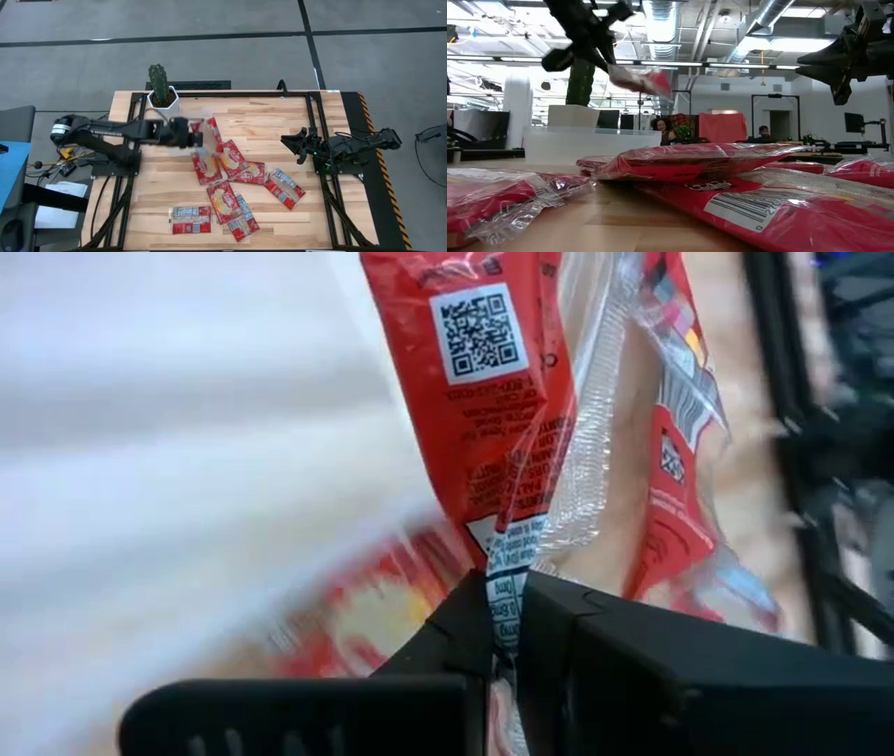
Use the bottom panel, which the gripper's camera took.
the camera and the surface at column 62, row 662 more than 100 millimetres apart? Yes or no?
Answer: Yes.
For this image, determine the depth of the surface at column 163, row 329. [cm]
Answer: I'd estimate 21 centimetres.
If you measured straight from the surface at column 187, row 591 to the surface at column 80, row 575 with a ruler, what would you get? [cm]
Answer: Around 4 centimetres.
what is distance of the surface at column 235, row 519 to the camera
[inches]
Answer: That's 9 inches.
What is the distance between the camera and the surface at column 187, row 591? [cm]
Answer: Depth: 21 centimetres.
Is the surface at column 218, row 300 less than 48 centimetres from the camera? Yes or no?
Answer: Yes.
